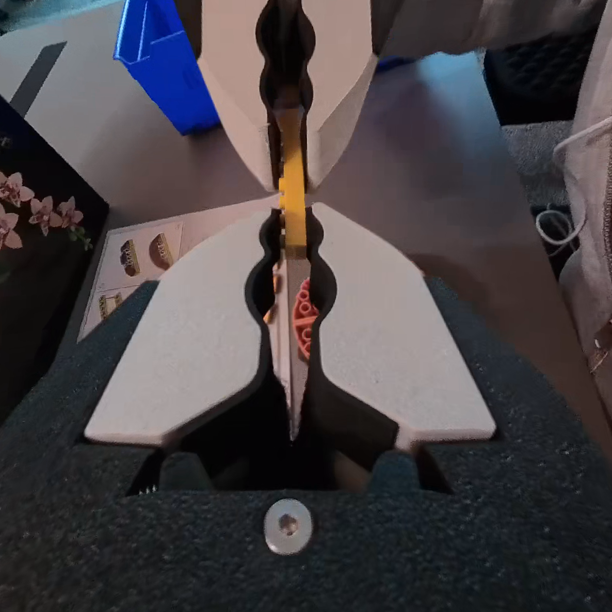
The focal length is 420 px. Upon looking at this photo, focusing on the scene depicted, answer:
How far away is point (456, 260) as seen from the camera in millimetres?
292

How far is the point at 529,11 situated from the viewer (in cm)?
26.4

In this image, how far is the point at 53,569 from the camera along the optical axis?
51mm

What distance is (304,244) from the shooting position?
12.4cm

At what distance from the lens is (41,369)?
322 mm

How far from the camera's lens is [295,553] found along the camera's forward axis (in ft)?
0.17

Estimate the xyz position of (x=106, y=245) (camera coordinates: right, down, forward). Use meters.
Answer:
(-0.187, -0.061, 0.375)

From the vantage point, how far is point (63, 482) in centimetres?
6.2

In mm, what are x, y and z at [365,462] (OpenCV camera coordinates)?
(10, 25, 79)

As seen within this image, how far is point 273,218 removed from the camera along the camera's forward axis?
11.6cm

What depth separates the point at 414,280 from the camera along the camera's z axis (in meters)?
0.10

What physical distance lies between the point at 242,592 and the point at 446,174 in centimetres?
32.8

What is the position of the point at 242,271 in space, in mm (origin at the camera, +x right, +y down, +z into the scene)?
(-15, -10, 97)
